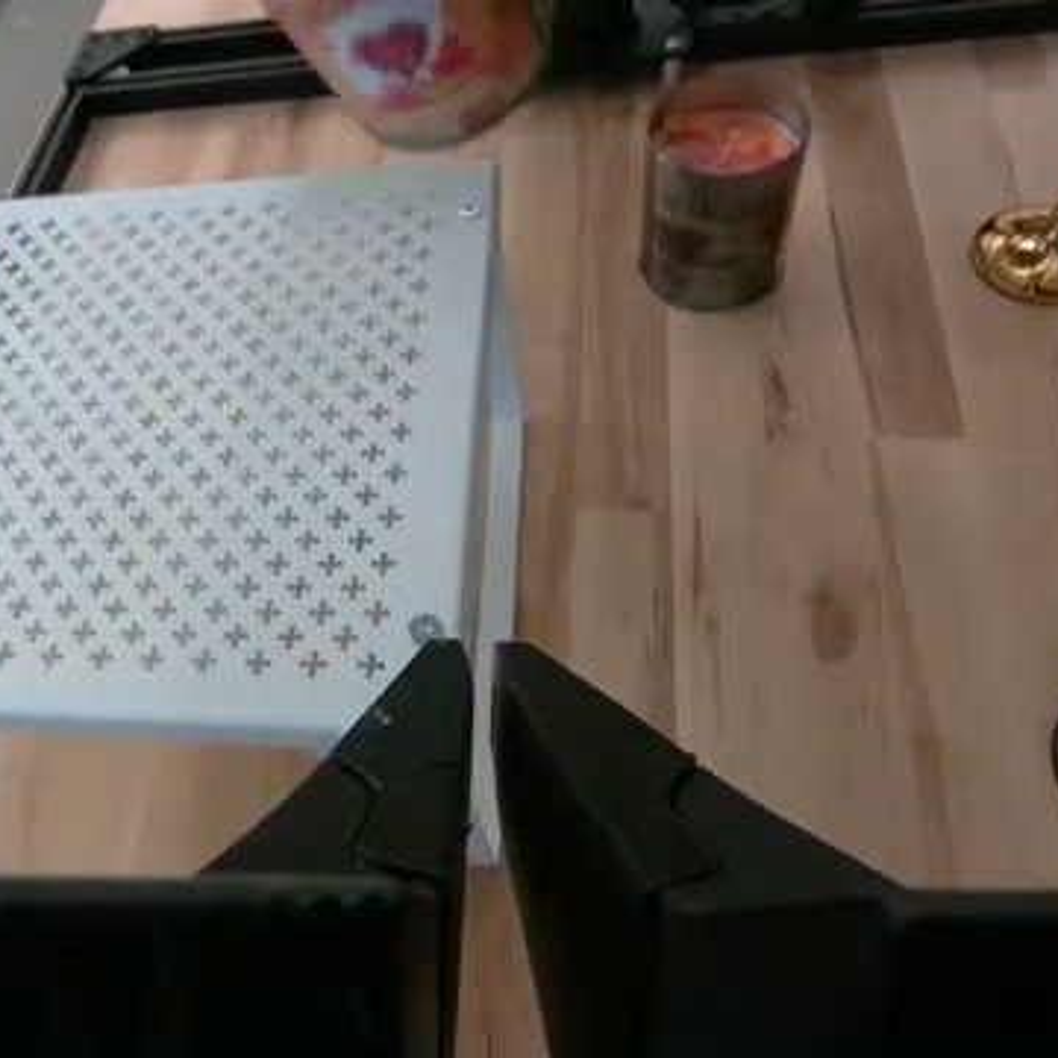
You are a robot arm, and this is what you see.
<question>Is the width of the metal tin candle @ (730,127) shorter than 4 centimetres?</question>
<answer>no</answer>
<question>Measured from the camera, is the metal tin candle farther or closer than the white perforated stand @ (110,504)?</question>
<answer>farther</answer>
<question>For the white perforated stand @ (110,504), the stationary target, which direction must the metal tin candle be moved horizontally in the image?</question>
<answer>left</answer>
